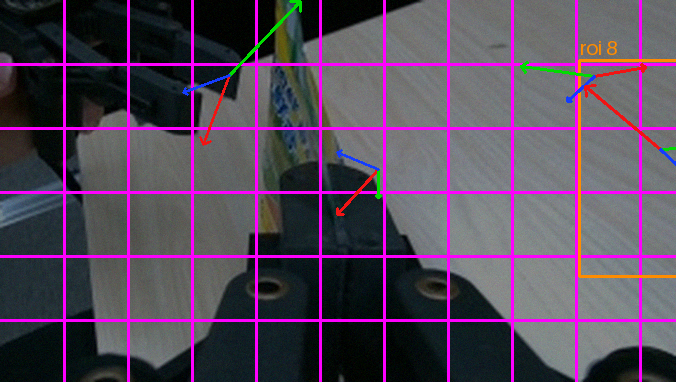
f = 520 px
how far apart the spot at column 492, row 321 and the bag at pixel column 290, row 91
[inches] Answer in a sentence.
It's about 3 in.

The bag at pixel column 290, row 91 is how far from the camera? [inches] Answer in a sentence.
The depth is 4 in.

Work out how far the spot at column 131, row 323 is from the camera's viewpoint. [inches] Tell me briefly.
12 in, roughly.

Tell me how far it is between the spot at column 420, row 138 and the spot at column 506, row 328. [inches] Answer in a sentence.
They're about 13 in apart.

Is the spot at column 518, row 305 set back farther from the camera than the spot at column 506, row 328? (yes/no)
Yes.

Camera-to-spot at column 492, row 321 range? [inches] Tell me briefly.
Somewhere near 3 in.

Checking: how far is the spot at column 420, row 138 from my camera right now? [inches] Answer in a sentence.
Its depth is about 16 in.

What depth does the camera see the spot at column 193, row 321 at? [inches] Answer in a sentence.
It's 12 in away.

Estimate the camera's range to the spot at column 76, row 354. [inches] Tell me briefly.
16 in from the camera.

